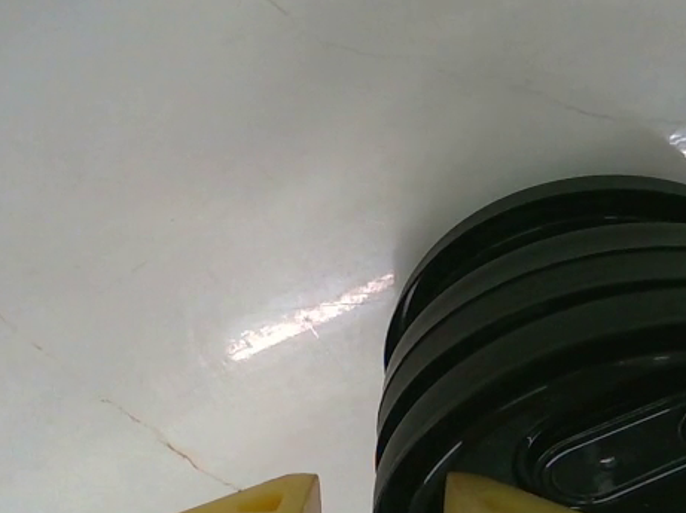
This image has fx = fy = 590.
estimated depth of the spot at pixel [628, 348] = 7.2 centimetres
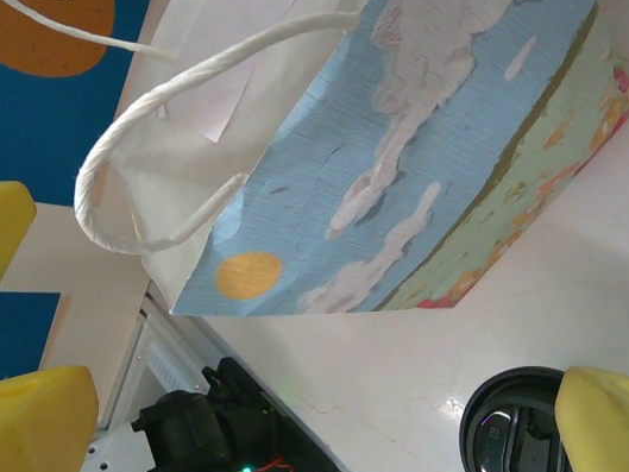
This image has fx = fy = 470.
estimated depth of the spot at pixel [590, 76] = 23.8 centimetres
